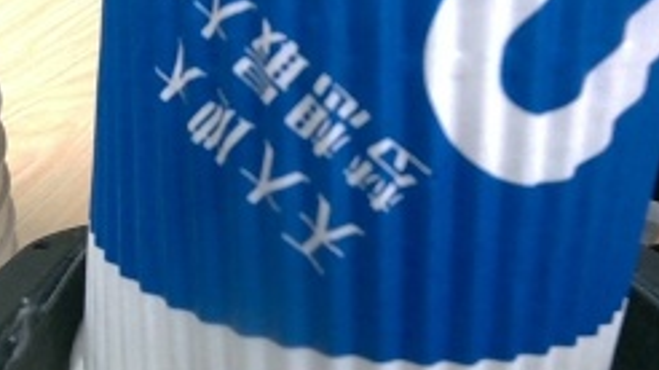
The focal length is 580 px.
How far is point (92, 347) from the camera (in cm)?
7.1
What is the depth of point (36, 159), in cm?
26.5
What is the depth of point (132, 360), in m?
0.064
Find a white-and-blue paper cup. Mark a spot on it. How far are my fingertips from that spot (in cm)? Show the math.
Where the fingertips would meet: at (320, 258), depth: about 11.4 cm
White-and-blue paper cup: at (389, 65), depth: about 4.7 cm
Ahead = object depth - fingertip depth = 4.7 - 11.4 = -6.7 cm
Right of the fingertips: about 0.0 cm
Down from the fingertips: about -2.0 cm
Total distance = sqrt(ahead^2 + right^2 + down^2) = sqrt((-6.7)^2 + 0.0^2 + (-2.0)^2) = 7.0 cm
